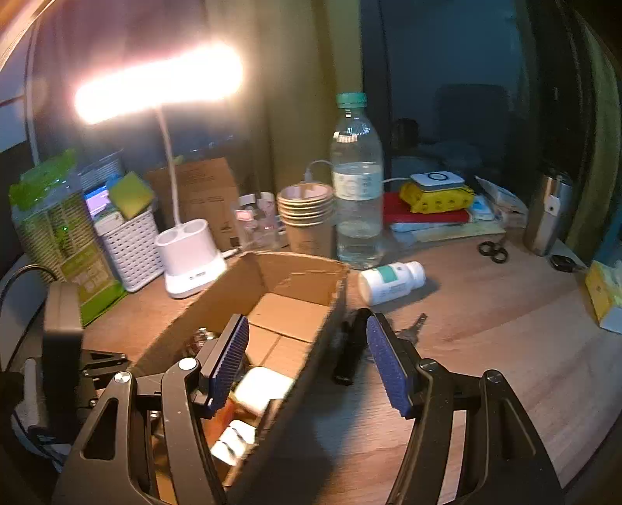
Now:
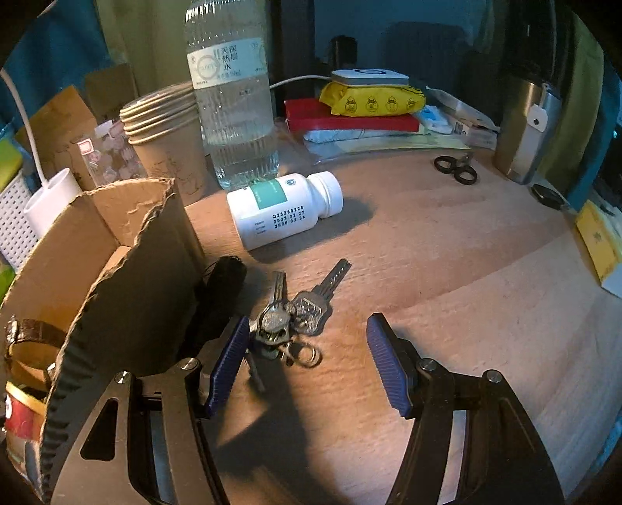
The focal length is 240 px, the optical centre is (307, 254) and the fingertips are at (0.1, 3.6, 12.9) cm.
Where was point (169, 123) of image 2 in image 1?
[320, 218]
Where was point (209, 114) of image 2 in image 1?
[347, 216]
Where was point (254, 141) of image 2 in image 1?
[372, 236]
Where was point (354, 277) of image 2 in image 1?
[429, 323]
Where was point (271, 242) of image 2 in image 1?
[384, 301]
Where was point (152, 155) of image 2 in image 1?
[303, 236]
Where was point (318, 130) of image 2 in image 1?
[402, 223]
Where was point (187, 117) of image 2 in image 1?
[328, 212]
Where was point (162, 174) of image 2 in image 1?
[307, 249]
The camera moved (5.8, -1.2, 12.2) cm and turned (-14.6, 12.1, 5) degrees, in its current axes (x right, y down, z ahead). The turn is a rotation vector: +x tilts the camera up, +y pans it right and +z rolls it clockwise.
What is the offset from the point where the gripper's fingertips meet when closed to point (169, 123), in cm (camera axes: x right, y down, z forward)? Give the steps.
In image 1: (320, 218)
Lens distortion: too large to triangulate
Depth ~ 14.5 cm
Right of the camera ~ -10.8 cm
Down from the camera ~ -10.3 cm
Offset = (right, down, depth) - fingertips = (-10.8, -10.3, 14.5) - (0.1, 3.6, 12.9) = (-10.9, -13.9, 1.6) cm
If I closed now, would that point be between the fingertips? no
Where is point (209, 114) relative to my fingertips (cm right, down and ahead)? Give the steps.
In image 1: (347, 216)
Lens distortion: too large to triangulate
Depth ~ 15.5 cm
Right of the camera ~ -7.7 cm
Down from the camera ~ -11.1 cm
Offset = (right, down, depth) - fingertips = (-7.7, -11.1, 15.5) - (0.1, 3.6, 12.9) = (-7.8, -14.7, 2.6) cm
If I closed now, would that point be between the fingertips? no
